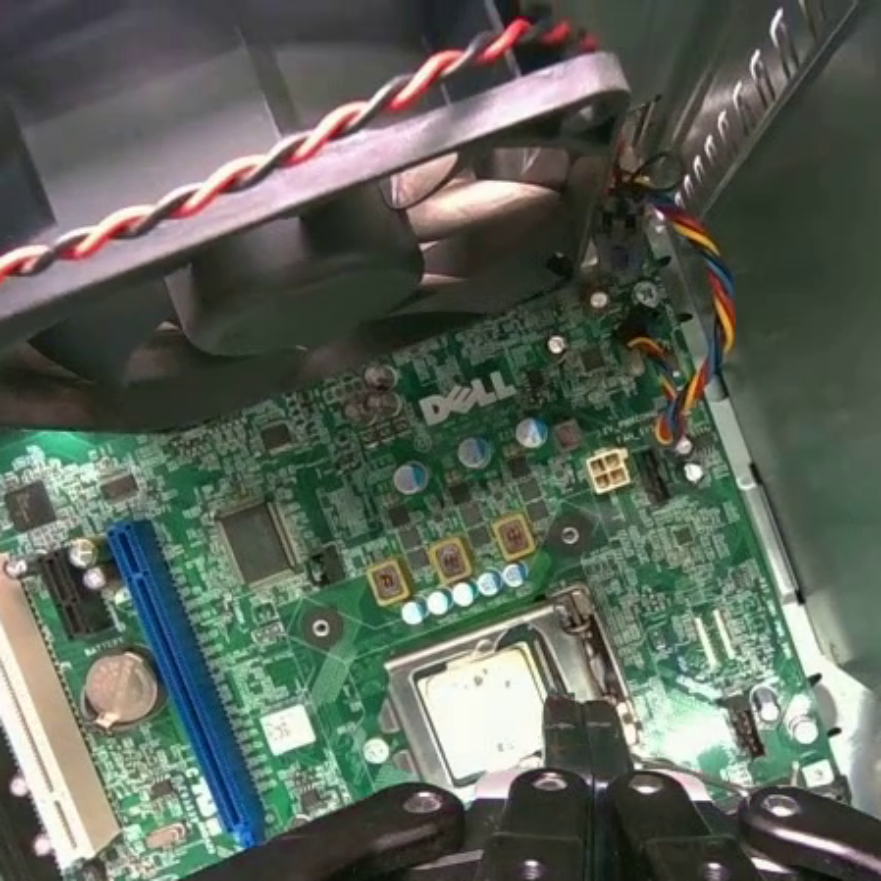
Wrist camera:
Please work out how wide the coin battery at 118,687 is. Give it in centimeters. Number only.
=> 2.2
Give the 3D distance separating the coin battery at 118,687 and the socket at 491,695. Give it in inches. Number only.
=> 4.1
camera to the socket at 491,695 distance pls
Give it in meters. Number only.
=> 0.217
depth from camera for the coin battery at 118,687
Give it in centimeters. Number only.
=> 21.4
